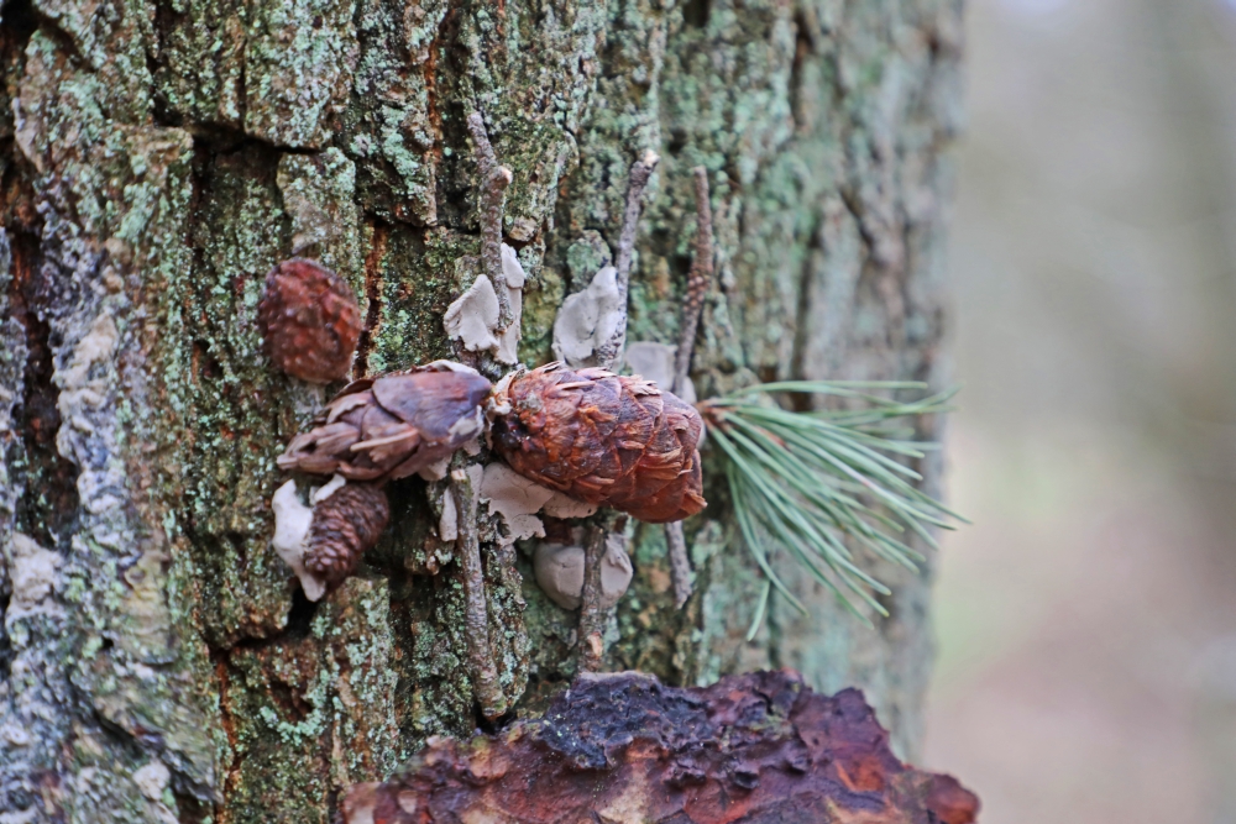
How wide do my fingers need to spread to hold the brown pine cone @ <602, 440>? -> ~0.03 meters
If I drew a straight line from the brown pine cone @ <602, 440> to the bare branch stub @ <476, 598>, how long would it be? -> ~0.04 meters
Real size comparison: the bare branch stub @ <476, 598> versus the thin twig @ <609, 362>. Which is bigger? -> The thin twig
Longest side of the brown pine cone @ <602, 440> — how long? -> ~0.05 meters
